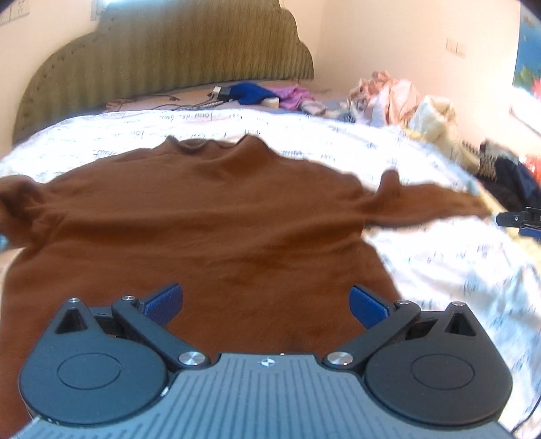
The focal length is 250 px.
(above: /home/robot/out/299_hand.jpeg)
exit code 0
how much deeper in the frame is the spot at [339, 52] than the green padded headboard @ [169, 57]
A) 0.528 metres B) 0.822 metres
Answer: B
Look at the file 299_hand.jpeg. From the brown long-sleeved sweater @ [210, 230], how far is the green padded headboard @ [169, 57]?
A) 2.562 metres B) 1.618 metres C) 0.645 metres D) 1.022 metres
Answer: D
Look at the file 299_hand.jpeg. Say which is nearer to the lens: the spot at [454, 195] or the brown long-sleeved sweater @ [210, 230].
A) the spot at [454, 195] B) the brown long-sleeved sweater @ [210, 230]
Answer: B
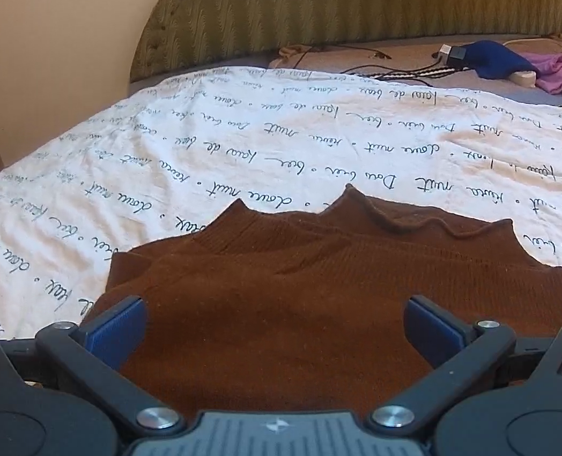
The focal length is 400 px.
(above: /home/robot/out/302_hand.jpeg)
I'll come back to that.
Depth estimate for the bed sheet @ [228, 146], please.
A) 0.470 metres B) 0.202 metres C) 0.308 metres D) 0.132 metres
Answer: A
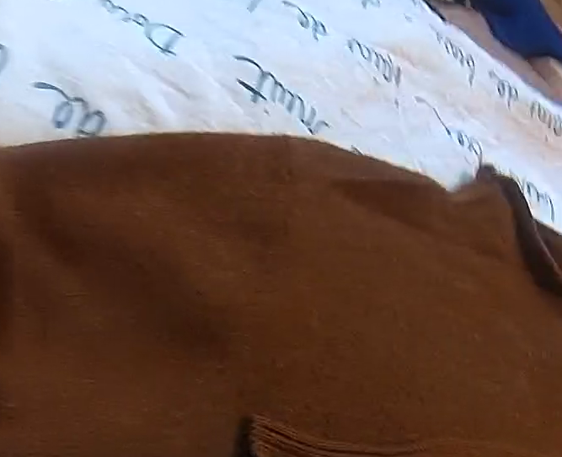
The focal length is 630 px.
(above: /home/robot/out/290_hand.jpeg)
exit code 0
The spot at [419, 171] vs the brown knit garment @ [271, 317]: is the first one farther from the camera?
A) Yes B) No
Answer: A
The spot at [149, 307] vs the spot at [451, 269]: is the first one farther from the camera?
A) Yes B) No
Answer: B
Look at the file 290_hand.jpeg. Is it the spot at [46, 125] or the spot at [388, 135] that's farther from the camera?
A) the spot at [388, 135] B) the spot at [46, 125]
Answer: A
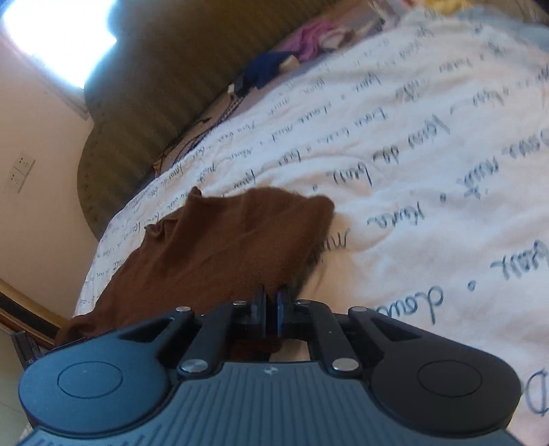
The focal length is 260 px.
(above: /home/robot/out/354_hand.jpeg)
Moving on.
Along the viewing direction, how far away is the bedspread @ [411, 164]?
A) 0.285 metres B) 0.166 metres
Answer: B
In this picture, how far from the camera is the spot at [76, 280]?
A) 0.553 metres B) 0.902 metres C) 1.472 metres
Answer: B
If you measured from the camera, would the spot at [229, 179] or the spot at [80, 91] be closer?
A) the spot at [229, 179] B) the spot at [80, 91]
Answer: A
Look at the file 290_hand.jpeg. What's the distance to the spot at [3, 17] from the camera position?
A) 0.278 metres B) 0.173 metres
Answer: B
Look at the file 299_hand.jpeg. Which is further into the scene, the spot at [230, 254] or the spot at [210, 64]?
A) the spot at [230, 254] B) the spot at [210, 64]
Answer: B
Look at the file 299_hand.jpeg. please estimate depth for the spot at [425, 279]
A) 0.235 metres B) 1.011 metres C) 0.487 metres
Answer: A
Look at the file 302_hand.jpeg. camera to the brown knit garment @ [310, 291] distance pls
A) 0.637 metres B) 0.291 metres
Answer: B
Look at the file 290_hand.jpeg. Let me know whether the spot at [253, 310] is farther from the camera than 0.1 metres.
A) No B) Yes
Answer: B
